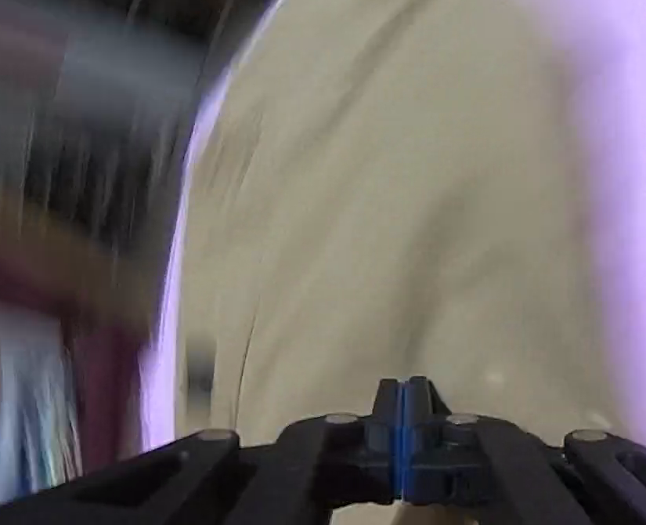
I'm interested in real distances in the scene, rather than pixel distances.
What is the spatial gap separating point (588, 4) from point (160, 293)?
1.712 feet

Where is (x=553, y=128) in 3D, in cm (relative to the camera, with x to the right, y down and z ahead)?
(6.5, -3.9, 15.4)

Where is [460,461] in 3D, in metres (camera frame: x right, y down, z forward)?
(0.022, 0.033, 0.090)

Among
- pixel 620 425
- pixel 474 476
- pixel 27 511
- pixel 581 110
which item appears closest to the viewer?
pixel 27 511

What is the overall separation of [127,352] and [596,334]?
53.2 cm

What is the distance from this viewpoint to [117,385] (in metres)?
0.559

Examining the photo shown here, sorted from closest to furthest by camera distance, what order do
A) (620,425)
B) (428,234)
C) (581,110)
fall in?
(620,425)
(581,110)
(428,234)

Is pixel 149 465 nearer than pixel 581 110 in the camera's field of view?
Yes

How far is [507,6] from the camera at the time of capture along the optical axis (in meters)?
0.188

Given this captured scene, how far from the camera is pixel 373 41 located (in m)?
0.285

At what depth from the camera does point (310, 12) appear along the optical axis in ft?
1.301

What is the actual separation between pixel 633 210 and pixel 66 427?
1.980 ft

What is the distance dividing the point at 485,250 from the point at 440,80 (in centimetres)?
8.3

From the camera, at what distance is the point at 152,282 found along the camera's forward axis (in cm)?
60.2

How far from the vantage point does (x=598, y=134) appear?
13.8cm

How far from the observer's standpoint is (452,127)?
0.201 m

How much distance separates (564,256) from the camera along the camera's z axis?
0.140m

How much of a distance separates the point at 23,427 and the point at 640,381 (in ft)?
2.044

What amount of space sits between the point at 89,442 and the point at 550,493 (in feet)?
1.923

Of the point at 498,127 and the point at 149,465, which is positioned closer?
the point at 149,465

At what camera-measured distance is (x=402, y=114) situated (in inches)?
9.31

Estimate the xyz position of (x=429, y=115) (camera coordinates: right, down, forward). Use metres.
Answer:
(0.040, -0.057, 0.217)

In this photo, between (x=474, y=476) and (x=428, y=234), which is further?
(x=428, y=234)
